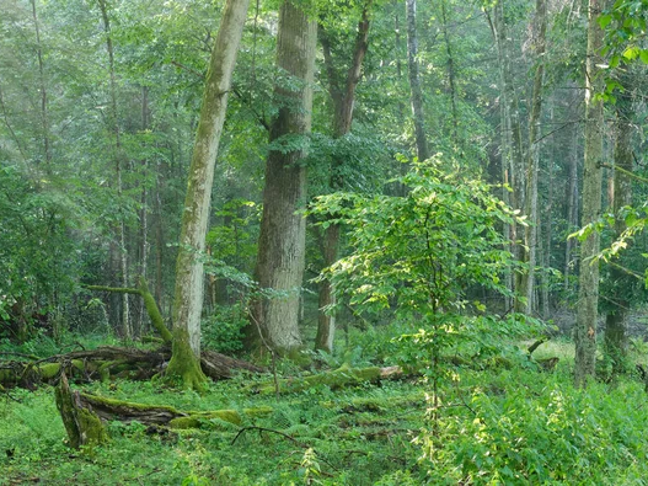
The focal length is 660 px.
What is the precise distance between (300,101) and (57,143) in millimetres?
11660

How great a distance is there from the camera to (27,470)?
6.05 meters

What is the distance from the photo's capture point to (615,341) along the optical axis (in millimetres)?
14723

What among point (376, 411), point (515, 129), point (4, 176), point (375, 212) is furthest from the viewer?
point (515, 129)

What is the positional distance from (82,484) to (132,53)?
14.2 meters

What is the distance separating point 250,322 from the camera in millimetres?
14704

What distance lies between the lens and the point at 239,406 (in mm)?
8719

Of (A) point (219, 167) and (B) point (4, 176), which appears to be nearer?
(B) point (4, 176)

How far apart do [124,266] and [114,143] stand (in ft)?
11.1

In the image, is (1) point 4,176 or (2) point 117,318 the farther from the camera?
(2) point 117,318

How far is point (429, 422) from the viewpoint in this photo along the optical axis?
6.63m

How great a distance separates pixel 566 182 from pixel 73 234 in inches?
1116

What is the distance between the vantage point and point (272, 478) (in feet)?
19.2

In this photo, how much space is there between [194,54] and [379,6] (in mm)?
4804

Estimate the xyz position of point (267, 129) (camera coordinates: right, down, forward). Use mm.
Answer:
(-1290, -2583, 15191)

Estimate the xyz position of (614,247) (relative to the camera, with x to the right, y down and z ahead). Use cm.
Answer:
(222, 4, 506)

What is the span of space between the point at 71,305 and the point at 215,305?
6.77 metres

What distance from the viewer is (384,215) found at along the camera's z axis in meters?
6.24

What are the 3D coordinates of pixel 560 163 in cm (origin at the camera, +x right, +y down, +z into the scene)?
(1443, -489, 4043)

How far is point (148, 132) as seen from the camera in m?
18.5

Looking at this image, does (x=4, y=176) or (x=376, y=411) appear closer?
(x=376, y=411)

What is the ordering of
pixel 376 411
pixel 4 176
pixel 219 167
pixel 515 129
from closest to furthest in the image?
pixel 376 411 → pixel 4 176 → pixel 515 129 → pixel 219 167

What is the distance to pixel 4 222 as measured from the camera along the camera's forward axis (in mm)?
13977
